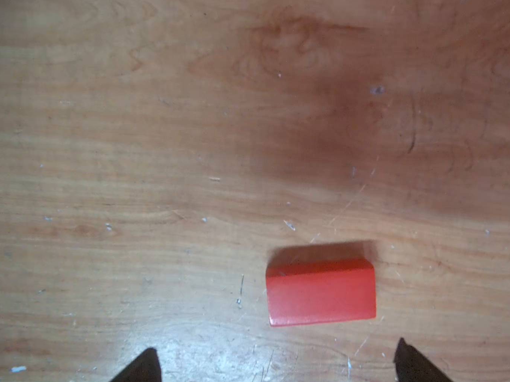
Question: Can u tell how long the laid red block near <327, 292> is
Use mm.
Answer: About 61 millimetres, I think.

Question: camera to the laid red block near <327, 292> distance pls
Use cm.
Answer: Approximately 14.3 centimetres.

